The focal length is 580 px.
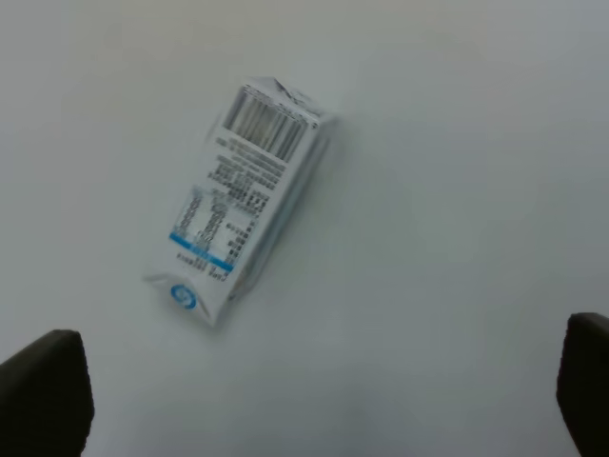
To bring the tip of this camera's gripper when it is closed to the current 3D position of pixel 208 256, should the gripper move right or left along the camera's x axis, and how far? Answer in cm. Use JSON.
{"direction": "left", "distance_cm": 4.7}

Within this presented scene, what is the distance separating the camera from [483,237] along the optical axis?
0.948 ft

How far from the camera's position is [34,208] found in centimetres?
33.0

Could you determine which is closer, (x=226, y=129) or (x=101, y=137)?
(x=226, y=129)

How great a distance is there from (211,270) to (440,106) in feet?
0.440

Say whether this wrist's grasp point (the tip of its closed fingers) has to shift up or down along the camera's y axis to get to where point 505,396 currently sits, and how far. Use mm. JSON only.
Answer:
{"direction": "down", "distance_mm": 59}

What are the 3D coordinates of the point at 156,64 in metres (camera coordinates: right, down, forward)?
(-0.078, -0.086, 0.303)

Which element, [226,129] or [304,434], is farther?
[304,434]

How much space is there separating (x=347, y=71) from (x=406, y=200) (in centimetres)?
7.0

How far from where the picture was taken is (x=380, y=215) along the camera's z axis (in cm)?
29.6

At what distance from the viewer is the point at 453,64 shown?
0.908ft

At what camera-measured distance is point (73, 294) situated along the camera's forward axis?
13.19 inches

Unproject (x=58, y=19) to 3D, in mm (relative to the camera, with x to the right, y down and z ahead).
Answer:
(-131, -110, 308)

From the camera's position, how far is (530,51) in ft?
0.886

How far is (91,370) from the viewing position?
1.124 ft

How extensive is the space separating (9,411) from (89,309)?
0.257 meters

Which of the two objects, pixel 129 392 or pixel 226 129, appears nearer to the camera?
pixel 226 129

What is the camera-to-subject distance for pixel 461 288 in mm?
296

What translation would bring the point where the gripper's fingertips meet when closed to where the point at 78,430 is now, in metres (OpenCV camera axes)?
(-0.048, 0.011, -0.006)

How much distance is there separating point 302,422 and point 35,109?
0.226 m

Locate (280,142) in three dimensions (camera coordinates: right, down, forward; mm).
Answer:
(-11, -36, 239)

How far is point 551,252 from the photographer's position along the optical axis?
11.21 inches

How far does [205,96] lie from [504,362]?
0.676 ft

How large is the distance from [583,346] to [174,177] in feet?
0.792

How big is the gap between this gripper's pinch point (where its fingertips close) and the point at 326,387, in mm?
209
